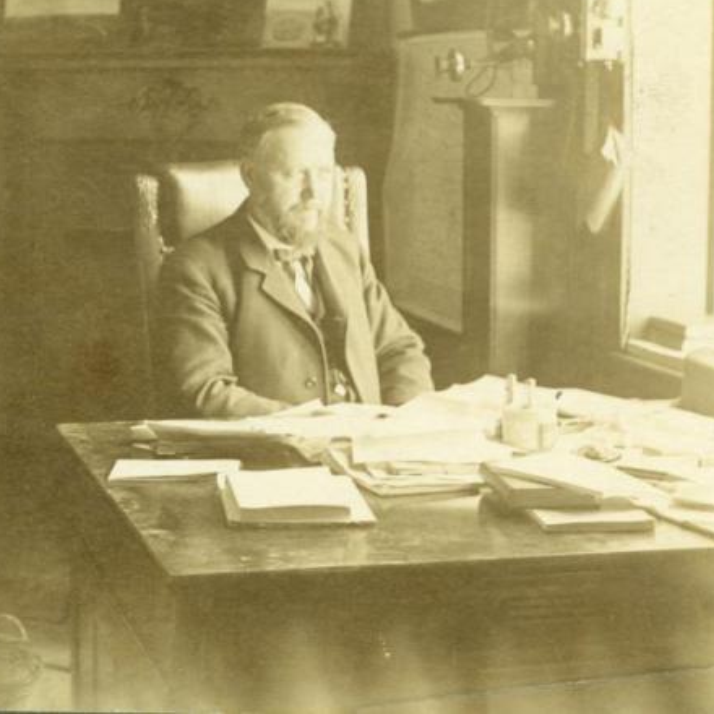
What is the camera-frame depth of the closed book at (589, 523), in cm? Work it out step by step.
Edges: (530, 521), (655, 521)
Real size across the line of sight ≈ 14.7 cm
Size in the image = 655 - 530 = 125 px
Focal length ≈ 1470 px
Depth = focal length · real size / size in the image = 1470 · 14.7 / 125 = 172.9 cm
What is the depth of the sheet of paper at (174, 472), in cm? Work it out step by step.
Edges: (109, 470), (240, 470)
Real size across the line of sight ≈ 17.7 cm
Size in the image = 240 - 109 = 131 px
Depth = focal length · real size / size in the image = 1470 · 17.7 / 131 = 198.6 cm
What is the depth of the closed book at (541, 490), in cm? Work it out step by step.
Edges: (480, 472), (602, 504)
Real size across the line of sight ≈ 15.2 cm
Size in the image = √((602 - 480)² + (504 - 472)²) = 126 px
Depth = focal length · real size / size in the image = 1470 · 15.2 / 126 = 177.3 cm
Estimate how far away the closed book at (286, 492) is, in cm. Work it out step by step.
Edges: (219, 496), (363, 495)
Real size across the line of sight ≈ 17.3 cm
Size in the image = √((363 - 219)² + (496 - 495)²) = 144 px
Depth = focal length · real size / size in the image = 1470 · 17.3 / 144 = 176.6 cm
